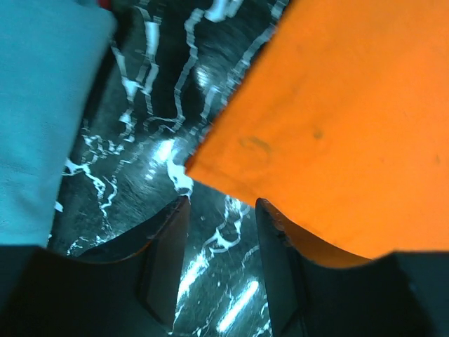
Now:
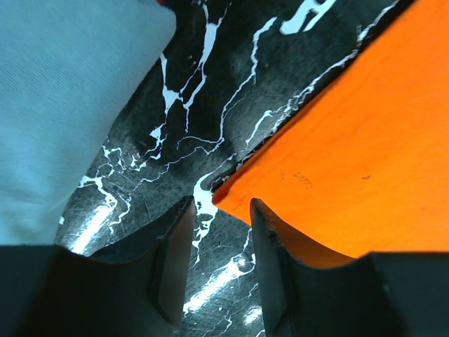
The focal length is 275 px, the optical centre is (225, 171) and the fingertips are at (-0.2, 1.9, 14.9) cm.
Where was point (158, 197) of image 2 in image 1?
[139, 177]
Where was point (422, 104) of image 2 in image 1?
[346, 62]
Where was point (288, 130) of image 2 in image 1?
[237, 101]
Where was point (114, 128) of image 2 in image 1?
[89, 119]
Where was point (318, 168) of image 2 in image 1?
[272, 132]
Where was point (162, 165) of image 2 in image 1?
[136, 146]
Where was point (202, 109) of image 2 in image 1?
[159, 93]
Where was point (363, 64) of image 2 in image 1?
[282, 34]
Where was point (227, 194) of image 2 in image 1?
[196, 165]
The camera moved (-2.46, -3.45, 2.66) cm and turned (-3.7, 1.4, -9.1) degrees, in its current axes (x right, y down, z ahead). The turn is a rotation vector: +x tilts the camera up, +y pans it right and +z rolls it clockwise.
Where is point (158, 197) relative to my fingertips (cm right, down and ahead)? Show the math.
Match in image 1: (139, 177)
Lens distortion: small
With the camera's turn undone = (139, 177) rotated by (3.7, -1.4, 9.1) degrees = (133, 145)
Parallax in y = 145 - 197 = -52 px
Pixels from centre = 145 - 171 = -26 px
Depth = (focal length × move down - pixels from centre × move ahead) / parallax = (275 × (-3.45) - (-26) × 2.66) / (-52) = (-948.75 - (-69.16)) / (-52) = -879.59 / (-52) = 16.9 cm
Right of the camera = (x - centre x) × depth / focal length = (158 - 225) × 16.9 / 275 = -4.1 cm
Down from the camera = (y - centre y) × depth / focal length = (197 - 171) × 16.9 / 275 = 1.6 cm
From the fingertips = (right, down, depth) - fingertips = (-4.1, 1.6, 16.9) - (-0.2, 1.9, 14.9) = (-3.9, -0.3, 2.0) cm
Would closing now pinch that exact spot? maybe
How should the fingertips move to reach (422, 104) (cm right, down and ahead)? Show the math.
Match in image 1: (346, 62)
Lens distortion: small
With the camera's turn undone = (346, 62) rotated by (3.7, -1.4, 9.1) degrees = (358, 63)
Parallax in x = 358 - 422 = -64 px
Pixels from centre = 358 - 225 = 133 px
Depth = (focal length × move right - pixels from centre × move ahead) / parallax = (275 × (-2.46) - 133 × 2.66) / (-64) = (-676.5 - 353.78) / (-64) = -1030.28 / (-64) = 16.1 cm
Right of the camera ≈ 11.7 cm
Down from the camera ≈ -4.0 cm
From the fingertips = (right, down, depth) - fingertips = (11.7, -4.0, 16.1) - (-0.2, 1.9, 14.9) = (11.9, -5.9, 1.2) cm
Would closing now pinch that exact spot? no
